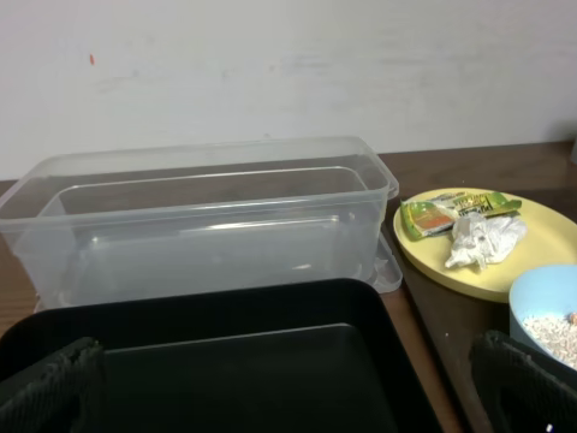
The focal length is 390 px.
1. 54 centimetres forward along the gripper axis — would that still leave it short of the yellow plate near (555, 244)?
Nope
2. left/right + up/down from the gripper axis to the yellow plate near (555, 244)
0.276 metres to the right, 0.127 metres down
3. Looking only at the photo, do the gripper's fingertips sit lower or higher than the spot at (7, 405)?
Higher
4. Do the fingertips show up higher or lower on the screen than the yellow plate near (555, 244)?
Lower
